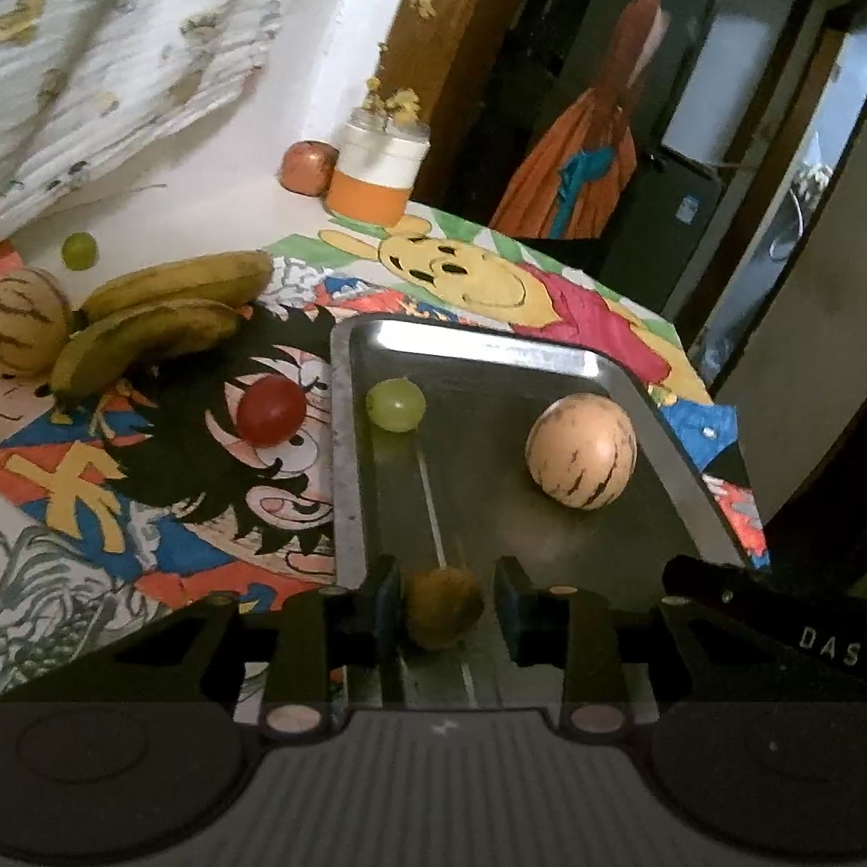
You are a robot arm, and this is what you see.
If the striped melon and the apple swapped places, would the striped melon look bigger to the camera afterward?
No
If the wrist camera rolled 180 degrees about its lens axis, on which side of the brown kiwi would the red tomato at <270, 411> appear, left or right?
Right
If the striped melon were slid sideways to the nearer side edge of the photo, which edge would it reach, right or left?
Right
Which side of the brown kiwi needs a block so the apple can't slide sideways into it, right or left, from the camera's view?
Left
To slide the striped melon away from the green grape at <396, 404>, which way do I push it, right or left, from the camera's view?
Right
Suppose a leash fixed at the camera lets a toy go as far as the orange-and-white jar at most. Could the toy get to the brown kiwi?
Yes
